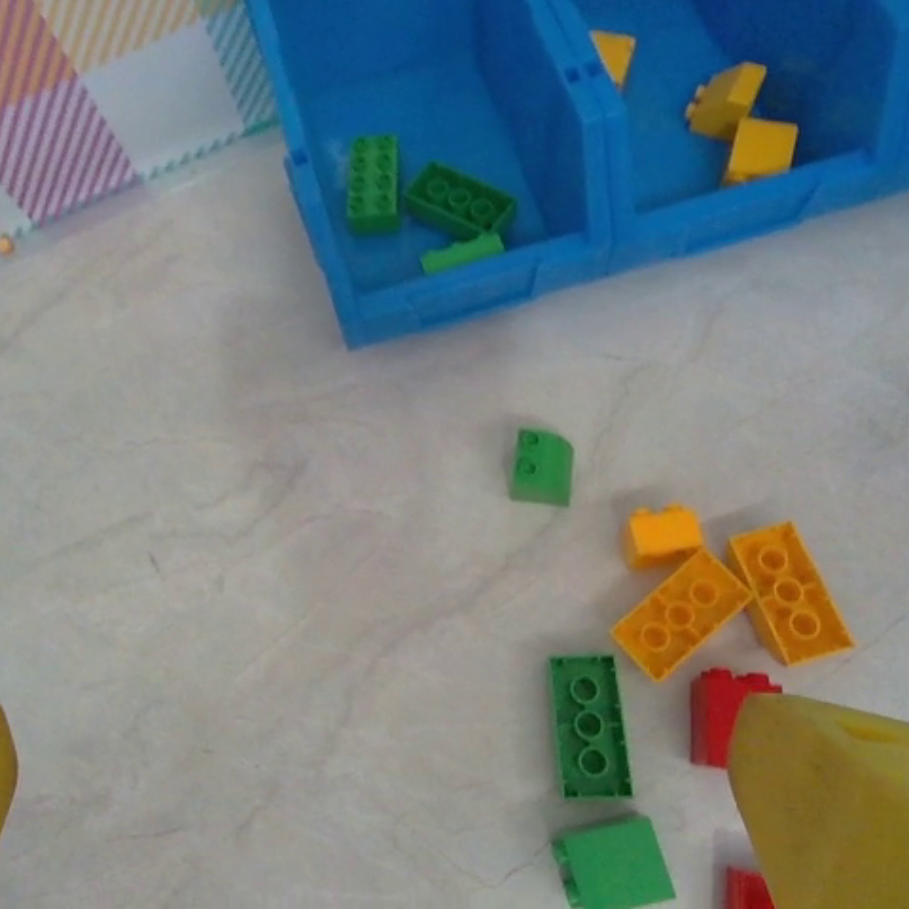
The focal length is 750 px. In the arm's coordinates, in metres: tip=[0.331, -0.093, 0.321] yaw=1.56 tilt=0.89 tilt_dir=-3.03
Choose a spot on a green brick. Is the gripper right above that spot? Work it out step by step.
Green brick: pixel (589, 724)
Where the gripper would land: (456, 777)
Gap right in the image ≈ 0.064 m
Gap up in the image ≈ 0.022 m
Image right, in the arm's axes = (cos(yaw), sin(yaw)) = (cos(1.56), sin(1.56)) = (0.011, 1.000)
Image up, in the arm's axes = (-sin(yaw), cos(yaw)) = (-1.000, 0.011)
Move = gap right × image right + gap up × image up = 0.064 × (0.011, 1.000) + 0.022 × (-1.000, 0.011) = (-0.021, 0.064) m
Goal = tip + move = (0.331, -0.093) + (-0.021, 0.064) = (0.310, -0.029) m
Length of the move = √((-0.021)² + 0.064²) = 0.067 m
Lined up (within 0.02 m)? 0.067 ≥ 0.02, so no
